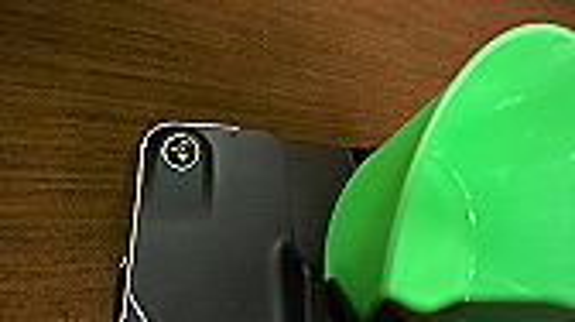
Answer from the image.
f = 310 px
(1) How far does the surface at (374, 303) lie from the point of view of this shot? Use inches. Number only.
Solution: 5.5
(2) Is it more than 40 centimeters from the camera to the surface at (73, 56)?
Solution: yep
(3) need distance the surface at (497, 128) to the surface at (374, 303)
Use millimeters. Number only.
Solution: 103
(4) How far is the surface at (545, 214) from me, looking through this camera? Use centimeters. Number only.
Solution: 16.5
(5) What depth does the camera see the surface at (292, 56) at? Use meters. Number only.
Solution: 0.917
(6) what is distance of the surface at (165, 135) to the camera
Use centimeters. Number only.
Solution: 48.4
